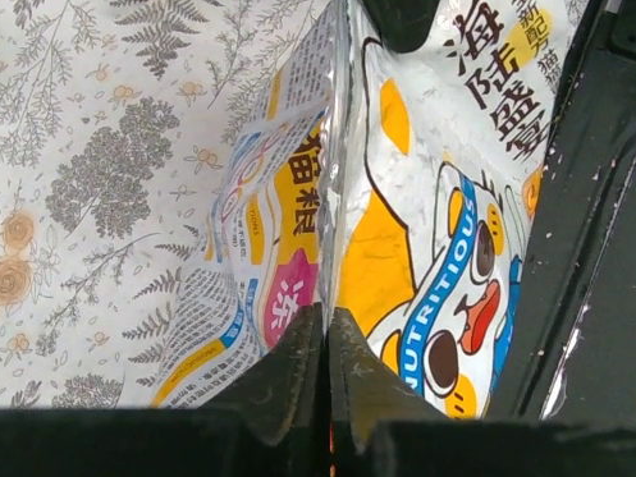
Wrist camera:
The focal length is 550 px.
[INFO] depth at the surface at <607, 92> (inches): 16.2
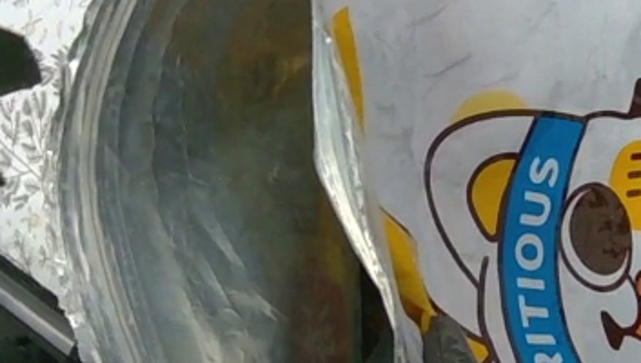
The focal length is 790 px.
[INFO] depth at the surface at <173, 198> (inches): 6.2
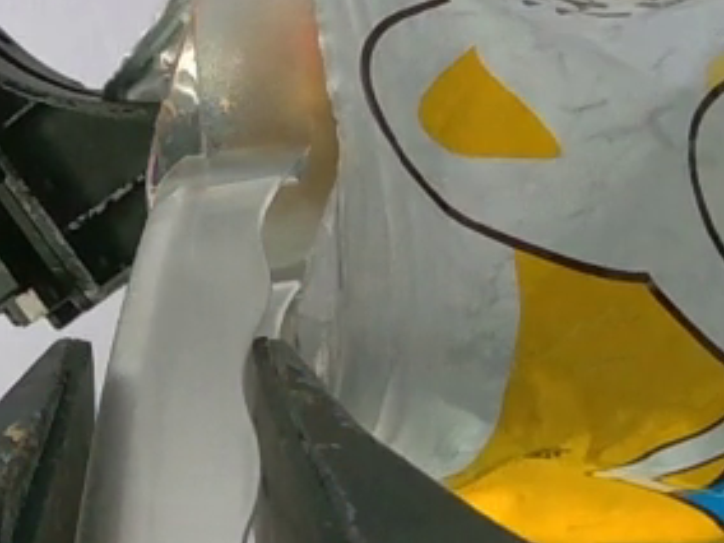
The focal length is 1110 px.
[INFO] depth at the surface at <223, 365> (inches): 5.7
